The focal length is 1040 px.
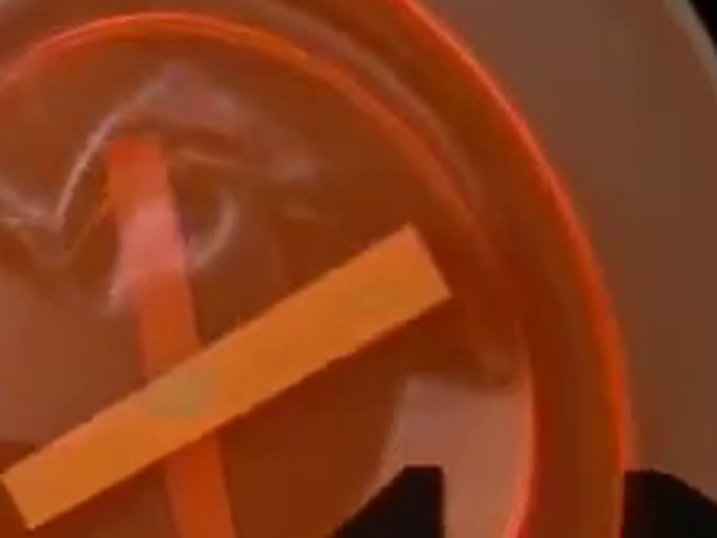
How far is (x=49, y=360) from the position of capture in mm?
168

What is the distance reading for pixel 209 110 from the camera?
152 millimetres

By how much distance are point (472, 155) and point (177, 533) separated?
7.6 centimetres

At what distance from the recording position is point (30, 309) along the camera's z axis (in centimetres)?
16.8

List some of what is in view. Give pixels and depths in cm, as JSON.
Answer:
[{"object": "translucent orange plate", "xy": [193, 273], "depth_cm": 15.6}]

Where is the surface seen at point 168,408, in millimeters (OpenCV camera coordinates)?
(-29, 21, 160)

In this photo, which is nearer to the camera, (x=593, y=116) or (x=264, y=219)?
(x=593, y=116)

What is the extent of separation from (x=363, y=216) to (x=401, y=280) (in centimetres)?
1.1

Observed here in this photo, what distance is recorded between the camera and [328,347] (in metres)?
0.15

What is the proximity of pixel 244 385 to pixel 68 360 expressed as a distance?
3.1cm

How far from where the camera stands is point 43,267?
0.17 m

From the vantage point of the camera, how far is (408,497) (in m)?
0.09

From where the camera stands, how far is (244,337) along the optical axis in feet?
0.50

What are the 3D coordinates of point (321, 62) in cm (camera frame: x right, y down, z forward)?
(-0.5, -2.8, 14.4)

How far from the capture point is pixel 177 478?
162 millimetres
